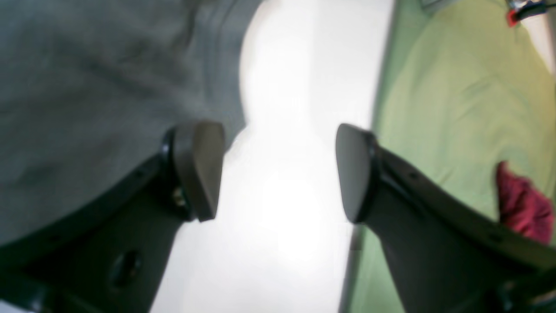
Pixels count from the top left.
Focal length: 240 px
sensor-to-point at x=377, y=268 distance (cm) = 27.0
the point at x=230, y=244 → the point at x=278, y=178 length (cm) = 6.8
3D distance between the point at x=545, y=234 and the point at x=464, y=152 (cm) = 27.0
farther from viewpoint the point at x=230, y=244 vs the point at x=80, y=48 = point at x=230, y=244
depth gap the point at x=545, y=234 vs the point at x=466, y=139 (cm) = 6.1
